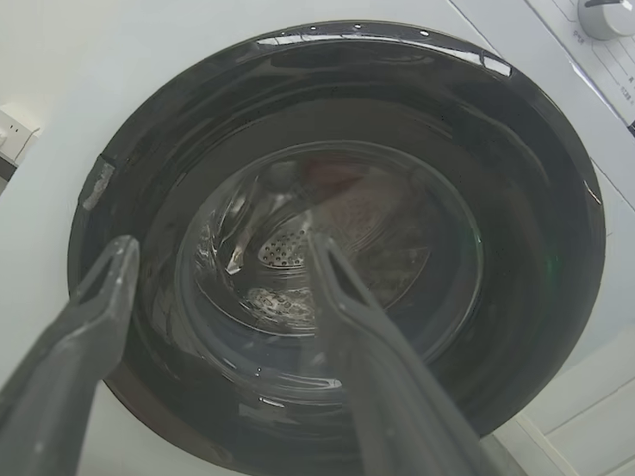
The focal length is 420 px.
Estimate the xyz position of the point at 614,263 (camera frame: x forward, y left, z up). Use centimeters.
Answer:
(50.7, -30.9, -2.6)

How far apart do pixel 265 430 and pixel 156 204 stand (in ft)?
0.968

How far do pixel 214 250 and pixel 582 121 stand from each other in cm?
38.0

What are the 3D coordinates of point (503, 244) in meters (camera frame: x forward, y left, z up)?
(0.435, -0.170, -0.005)

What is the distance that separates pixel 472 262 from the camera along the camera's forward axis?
45.8 cm

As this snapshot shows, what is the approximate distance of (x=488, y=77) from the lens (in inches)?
13.81

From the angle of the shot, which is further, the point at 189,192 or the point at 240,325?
the point at 240,325

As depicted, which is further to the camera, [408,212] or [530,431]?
[530,431]

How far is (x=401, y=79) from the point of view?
345mm

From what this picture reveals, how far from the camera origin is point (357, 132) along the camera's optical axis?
0.374 meters

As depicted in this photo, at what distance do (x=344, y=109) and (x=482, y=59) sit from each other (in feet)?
0.351

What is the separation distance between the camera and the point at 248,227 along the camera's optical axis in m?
0.453

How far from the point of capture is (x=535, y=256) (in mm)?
434

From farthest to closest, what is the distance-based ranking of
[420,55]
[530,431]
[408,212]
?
1. [530,431]
2. [408,212]
3. [420,55]

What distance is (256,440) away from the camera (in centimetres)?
48.8

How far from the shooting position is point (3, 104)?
2.838 ft

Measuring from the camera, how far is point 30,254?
391 millimetres

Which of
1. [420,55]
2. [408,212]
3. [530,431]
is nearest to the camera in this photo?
[420,55]

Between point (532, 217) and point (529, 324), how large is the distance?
115mm

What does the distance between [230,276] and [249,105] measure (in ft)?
0.715

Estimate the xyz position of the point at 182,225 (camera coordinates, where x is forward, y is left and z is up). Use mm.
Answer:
(394, 129, 13)

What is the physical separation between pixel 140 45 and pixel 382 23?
0.187m
